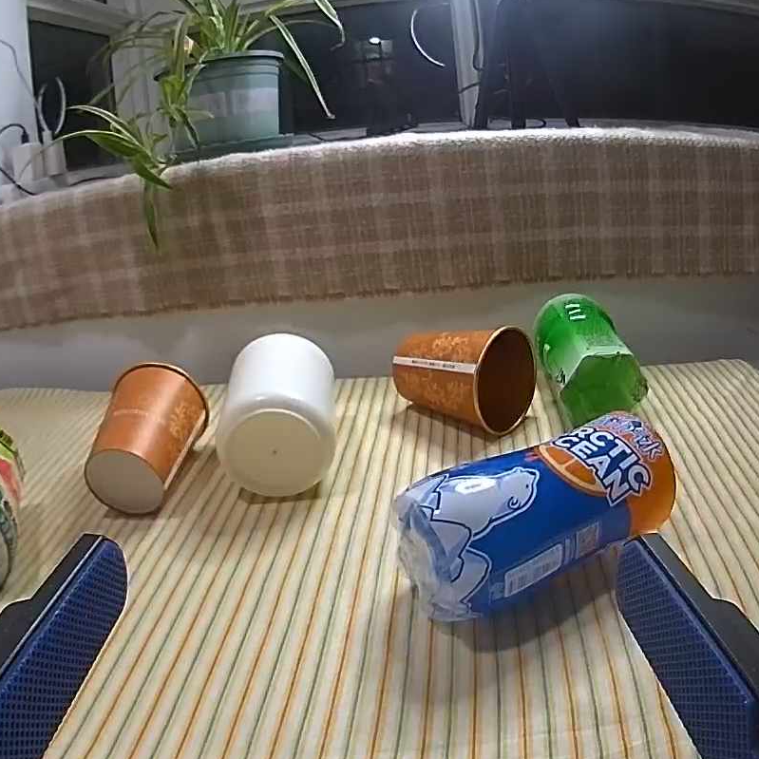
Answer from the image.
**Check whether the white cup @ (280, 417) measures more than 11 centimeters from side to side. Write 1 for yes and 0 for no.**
0

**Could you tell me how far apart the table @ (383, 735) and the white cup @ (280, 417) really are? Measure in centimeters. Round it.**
18

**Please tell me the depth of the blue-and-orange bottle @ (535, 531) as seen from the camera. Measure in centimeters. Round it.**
22

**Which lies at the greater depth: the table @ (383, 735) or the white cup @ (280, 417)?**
white cup

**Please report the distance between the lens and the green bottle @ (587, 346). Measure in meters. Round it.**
0.37

